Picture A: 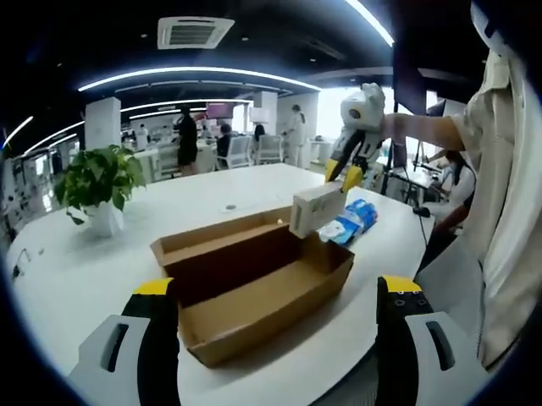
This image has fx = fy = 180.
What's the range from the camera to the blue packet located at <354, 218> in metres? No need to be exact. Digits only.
0.5

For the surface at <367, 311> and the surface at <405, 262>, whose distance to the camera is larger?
surface at <405, 262>

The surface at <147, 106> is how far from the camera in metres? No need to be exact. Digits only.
4.3

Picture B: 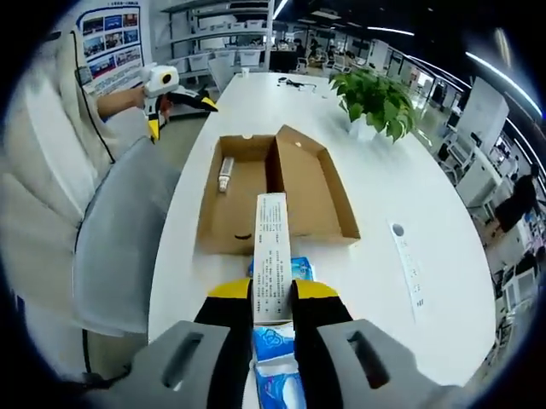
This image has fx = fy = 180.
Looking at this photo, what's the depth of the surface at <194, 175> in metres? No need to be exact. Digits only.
0.5

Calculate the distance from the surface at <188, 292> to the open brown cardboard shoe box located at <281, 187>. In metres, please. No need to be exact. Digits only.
0.3

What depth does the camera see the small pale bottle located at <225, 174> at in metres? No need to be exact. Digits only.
0.4

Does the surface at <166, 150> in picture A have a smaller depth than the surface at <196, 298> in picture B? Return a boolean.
false

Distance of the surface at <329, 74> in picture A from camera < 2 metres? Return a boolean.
false

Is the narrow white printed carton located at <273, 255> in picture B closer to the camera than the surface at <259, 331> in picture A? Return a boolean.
true

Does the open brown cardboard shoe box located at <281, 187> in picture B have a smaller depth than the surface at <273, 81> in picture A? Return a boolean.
true

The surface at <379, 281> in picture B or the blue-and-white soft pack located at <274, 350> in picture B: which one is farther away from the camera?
surface at <379, 281> in picture B

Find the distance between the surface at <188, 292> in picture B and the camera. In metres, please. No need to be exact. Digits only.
0.3

